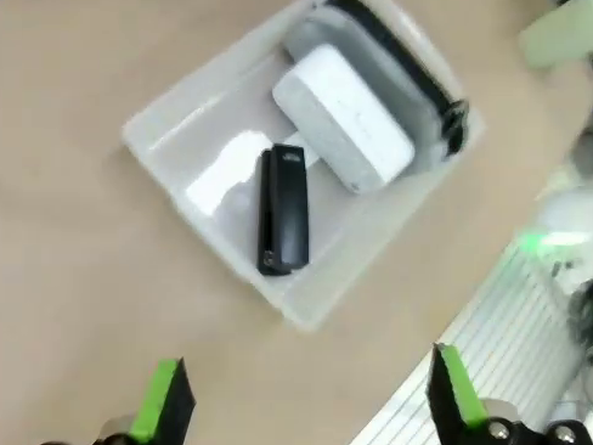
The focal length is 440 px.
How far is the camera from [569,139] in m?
0.632

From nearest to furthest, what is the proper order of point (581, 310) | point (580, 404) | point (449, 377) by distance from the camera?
point (449, 377) → point (580, 404) → point (581, 310)

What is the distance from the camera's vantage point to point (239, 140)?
40.9cm

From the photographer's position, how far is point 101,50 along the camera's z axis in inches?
14.25

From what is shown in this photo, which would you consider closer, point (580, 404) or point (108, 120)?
point (108, 120)

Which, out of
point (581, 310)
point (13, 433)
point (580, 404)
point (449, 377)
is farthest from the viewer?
point (581, 310)

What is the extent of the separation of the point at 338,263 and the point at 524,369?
23.50 inches

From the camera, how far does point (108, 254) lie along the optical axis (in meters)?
0.357

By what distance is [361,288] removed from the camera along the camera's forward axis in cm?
45.5

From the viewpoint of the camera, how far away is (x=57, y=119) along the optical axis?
344mm

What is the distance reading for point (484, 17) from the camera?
56.5cm

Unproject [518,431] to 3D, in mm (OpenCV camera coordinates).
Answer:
(57, 52, 93)

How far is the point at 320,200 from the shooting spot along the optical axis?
17.25 inches

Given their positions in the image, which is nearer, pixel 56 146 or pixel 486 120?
pixel 56 146

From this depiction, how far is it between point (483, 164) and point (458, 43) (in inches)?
6.62

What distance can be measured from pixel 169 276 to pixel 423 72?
29.0 centimetres

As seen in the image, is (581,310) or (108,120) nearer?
(108,120)

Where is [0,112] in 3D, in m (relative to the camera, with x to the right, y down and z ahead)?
(-0.262, -0.100, 0.322)

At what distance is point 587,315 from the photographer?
821 millimetres

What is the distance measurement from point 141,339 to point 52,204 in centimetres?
14.2

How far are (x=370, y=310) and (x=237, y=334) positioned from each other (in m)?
0.146

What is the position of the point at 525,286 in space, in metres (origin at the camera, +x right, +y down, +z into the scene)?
(0.436, 0.118, 0.754)

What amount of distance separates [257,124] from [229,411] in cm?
27.6
